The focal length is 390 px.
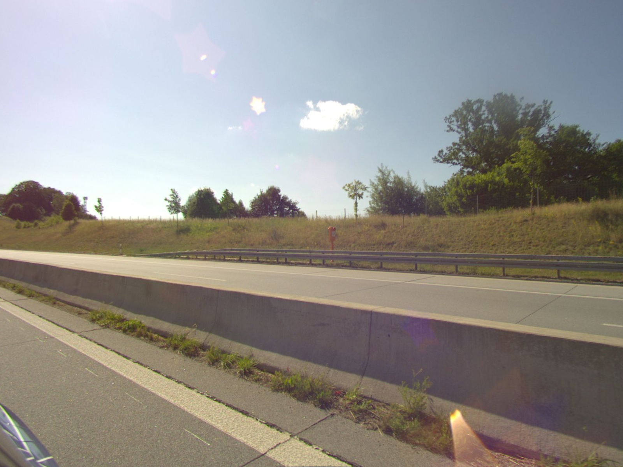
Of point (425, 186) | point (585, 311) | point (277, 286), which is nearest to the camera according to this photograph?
point (585, 311)

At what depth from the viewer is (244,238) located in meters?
35.3

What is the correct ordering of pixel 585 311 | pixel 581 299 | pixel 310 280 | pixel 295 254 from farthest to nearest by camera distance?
pixel 295 254, pixel 310 280, pixel 581 299, pixel 585 311

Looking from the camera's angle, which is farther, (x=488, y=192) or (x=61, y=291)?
(x=488, y=192)

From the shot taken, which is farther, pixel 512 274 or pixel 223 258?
pixel 223 258

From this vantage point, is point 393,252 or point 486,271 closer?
point 486,271

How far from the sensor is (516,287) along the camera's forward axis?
39.6 ft

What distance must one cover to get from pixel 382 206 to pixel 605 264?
42.7 meters

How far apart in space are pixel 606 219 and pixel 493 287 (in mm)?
9447

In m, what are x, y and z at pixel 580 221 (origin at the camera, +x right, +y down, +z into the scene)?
(12.77, -0.57, 18.11)

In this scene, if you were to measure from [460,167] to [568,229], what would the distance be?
4699 cm

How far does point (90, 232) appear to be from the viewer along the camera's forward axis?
65.6 meters

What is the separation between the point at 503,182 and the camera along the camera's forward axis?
42.3 m

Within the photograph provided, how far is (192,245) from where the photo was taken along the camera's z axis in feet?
130

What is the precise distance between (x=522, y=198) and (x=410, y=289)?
34.3 meters

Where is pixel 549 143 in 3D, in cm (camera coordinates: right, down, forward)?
(3807, -1393, 6110)

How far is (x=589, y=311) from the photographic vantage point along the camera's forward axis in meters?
8.18

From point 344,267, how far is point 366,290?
30.4ft

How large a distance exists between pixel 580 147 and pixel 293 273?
61.7 metres

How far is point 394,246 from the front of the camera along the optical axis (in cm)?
2349

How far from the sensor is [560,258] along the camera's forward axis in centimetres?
1442

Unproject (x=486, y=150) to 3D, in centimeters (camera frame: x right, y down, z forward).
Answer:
(2556, -1186, 5604)

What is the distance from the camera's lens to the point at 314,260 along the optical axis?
2266 centimetres
